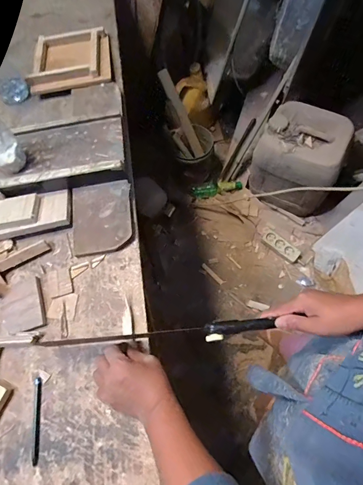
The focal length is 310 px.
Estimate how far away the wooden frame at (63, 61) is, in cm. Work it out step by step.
Edge pixels: (24, 78), (111, 66)
Physical span: about 20.3 cm
Span in the image = sqrt((111 - 24)^2 + (78 - 66)^2) = 88 px
Distance from the camera = focal length * physical span / span in the image = 310 * 20.3 / 88 = 71.5 cm
